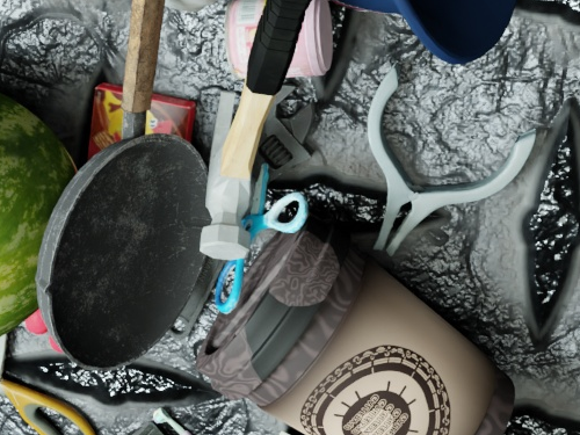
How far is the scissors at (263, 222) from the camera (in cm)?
88.6
